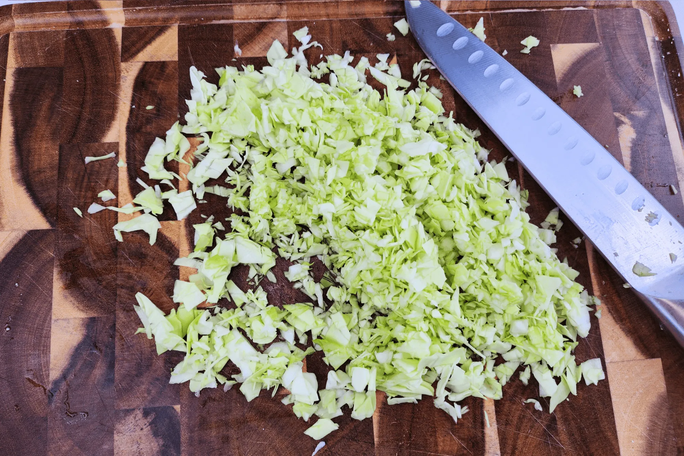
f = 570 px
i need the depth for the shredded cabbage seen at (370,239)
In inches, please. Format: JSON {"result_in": 11.5}
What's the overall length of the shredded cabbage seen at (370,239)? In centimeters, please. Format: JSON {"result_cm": 27.0}
